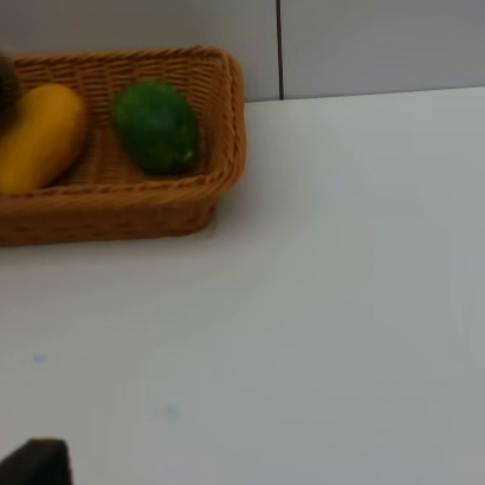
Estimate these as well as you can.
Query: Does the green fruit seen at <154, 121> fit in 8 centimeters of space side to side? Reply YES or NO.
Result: YES
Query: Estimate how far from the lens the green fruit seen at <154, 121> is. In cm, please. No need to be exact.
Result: Roughly 56 centimeters.
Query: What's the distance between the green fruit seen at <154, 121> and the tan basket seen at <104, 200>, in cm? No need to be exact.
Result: 10 centimeters
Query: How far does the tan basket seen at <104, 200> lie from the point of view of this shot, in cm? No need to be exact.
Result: Depth: 49 centimeters.
